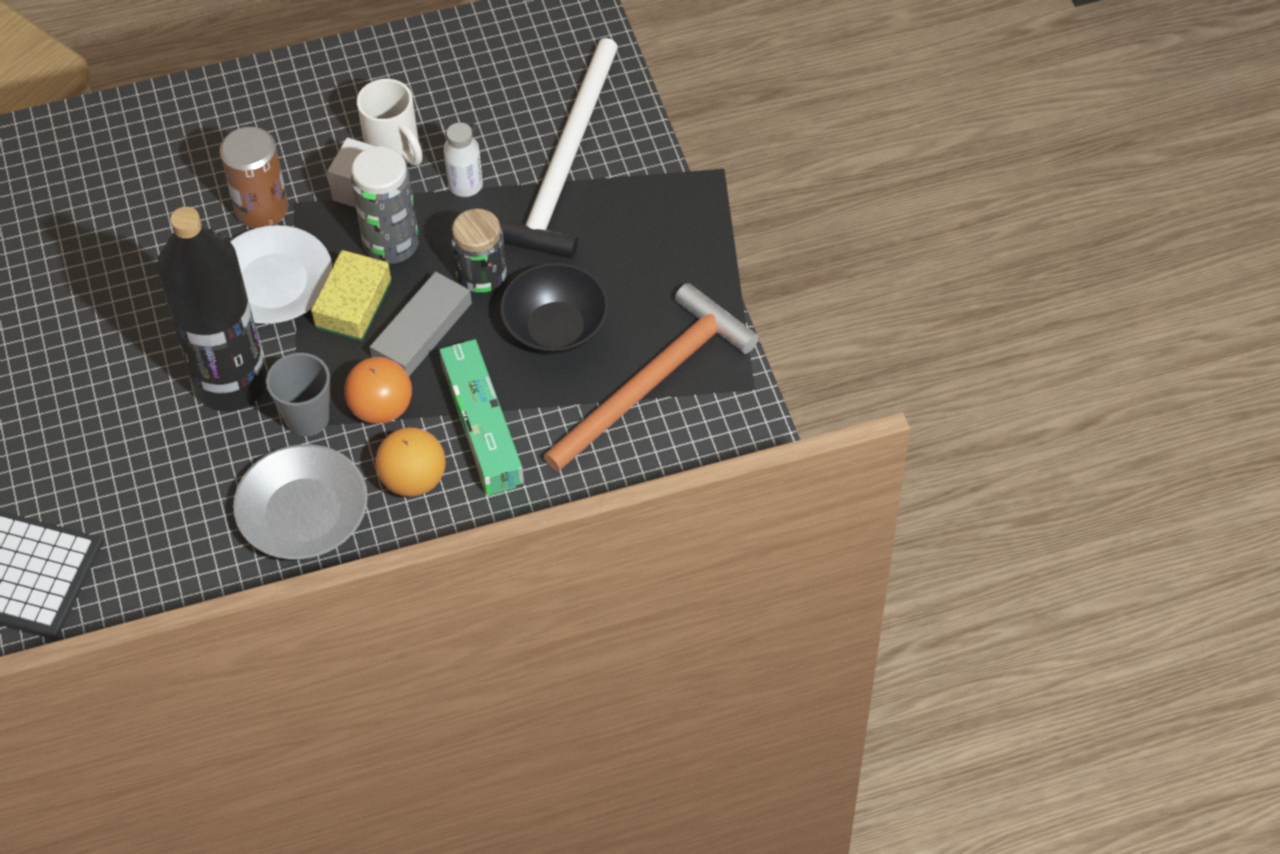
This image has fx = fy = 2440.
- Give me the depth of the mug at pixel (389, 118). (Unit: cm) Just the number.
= 305
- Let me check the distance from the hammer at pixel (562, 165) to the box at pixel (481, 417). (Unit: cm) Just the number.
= 39
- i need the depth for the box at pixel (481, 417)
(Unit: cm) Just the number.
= 278
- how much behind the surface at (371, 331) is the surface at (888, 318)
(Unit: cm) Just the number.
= 106
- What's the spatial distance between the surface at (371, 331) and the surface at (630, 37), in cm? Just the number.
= 55
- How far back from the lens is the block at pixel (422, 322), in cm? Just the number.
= 287
